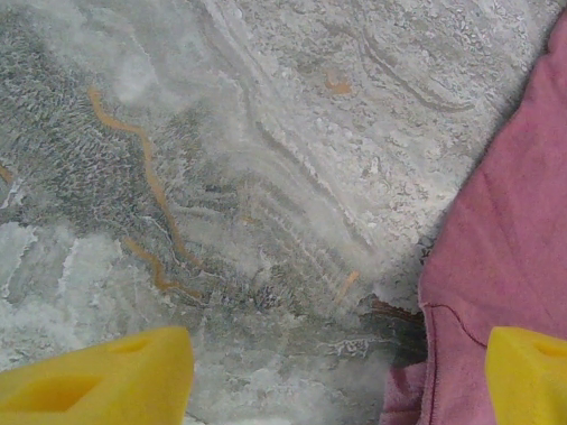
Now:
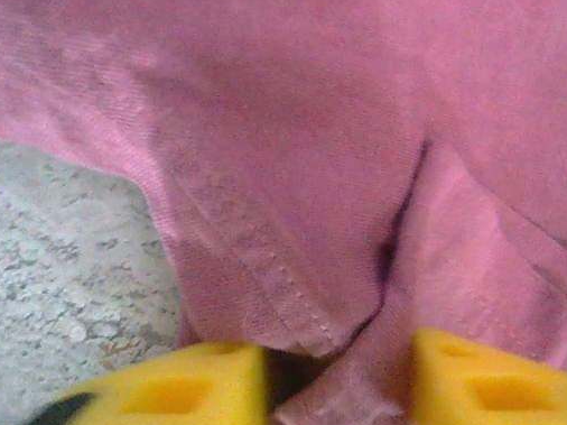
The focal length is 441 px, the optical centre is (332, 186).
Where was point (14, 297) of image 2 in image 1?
[396, 209]
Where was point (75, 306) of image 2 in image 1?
[419, 224]
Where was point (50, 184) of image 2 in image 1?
[428, 159]
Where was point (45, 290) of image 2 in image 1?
[409, 210]
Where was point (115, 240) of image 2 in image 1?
[445, 196]
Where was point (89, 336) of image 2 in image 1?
[419, 242]
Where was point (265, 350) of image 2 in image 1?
on the gripper
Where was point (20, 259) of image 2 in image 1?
[405, 191]
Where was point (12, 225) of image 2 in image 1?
[407, 173]
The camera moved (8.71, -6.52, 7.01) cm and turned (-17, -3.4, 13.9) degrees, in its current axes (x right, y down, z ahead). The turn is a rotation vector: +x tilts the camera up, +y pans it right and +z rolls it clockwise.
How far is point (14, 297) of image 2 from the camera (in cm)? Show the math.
In image 1: (396, 209)
Lens distortion: too large to triangulate
Depth ~ 8.1 cm
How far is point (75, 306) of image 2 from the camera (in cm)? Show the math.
In image 1: (419, 224)
Lens distortion: small
Corrected for the turn = (419, 224) rotated by (17, 3.4, -13.9) degrees = (440, 66)
Shift in x = 440 - 75 = 365 px
Pixels from centre = 440 - 332 = 108 px
Depth = (focal length * move right - pixels from centre * move ahead) / shift = (441 * 8.71 - 108 * 7.01) / 365 = (3841.11 - 757.08) / 365 = 3084.03 / 365 = 8.4 cm
